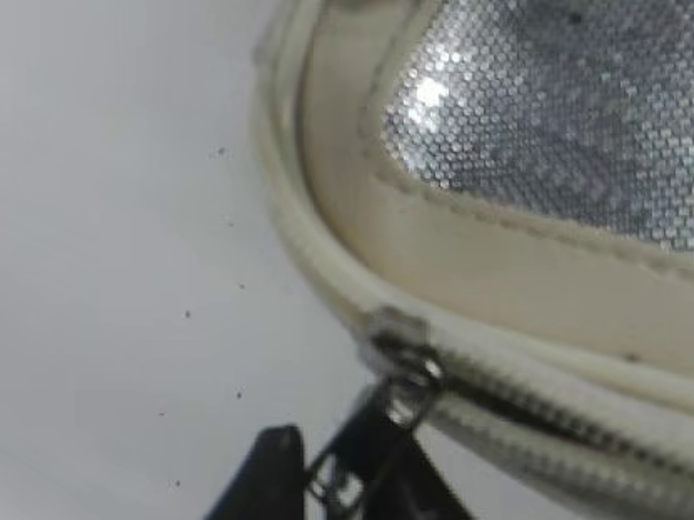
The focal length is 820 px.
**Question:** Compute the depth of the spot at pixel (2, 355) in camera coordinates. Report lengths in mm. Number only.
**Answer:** 287

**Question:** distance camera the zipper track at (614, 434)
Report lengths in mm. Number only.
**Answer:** 90

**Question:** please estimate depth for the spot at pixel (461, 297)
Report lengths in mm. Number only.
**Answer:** 99

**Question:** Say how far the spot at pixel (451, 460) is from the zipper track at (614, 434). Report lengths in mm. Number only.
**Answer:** 150

